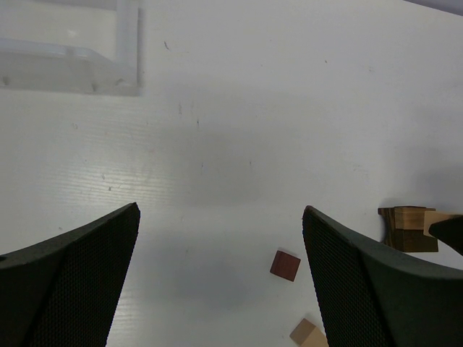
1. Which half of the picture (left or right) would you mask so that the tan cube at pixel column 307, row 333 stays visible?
left
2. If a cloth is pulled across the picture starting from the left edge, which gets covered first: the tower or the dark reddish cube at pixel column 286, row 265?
the dark reddish cube
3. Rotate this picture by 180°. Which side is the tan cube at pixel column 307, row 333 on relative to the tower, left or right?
right
